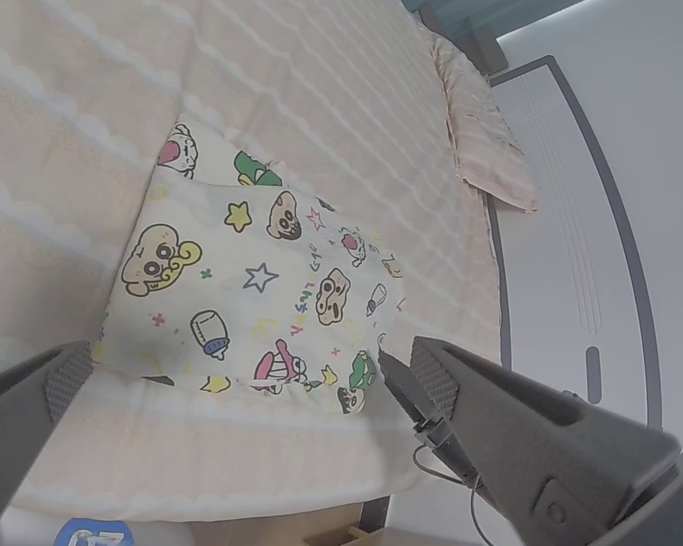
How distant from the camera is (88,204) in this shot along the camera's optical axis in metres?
0.175

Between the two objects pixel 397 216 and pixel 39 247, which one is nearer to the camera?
pixel 39 247

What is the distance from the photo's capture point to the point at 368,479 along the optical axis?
16.36 inches

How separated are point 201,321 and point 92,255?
8.2 centimetres

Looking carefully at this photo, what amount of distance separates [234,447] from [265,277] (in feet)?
0.458

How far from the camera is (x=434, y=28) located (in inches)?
54.76

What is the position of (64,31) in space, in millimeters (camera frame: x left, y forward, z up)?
(196, 150, 168)

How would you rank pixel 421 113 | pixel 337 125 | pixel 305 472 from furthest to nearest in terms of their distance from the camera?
pixel 421 113 > pixel 337 125 > pixel 305 472

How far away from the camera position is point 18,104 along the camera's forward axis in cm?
13.0

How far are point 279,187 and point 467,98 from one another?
1035 millimetres

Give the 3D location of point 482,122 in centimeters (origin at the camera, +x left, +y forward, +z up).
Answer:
(-48.6, 105.2, 46.3)

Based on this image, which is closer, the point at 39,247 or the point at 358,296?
the point at 39,247

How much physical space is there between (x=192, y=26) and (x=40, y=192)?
22.5cm

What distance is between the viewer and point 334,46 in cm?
49.3

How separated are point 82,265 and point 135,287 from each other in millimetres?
37

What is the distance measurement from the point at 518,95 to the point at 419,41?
555 mm

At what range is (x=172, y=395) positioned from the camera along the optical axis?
0.712 ft

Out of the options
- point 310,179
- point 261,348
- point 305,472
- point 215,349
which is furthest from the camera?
point 310,179

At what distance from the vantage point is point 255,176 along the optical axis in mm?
265

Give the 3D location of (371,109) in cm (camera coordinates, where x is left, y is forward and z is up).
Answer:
(-6.2, 55.3, 27.5)

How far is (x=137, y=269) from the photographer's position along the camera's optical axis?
0.185m

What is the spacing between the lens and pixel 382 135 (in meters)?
0.569

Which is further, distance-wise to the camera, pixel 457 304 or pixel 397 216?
pixel 457 304
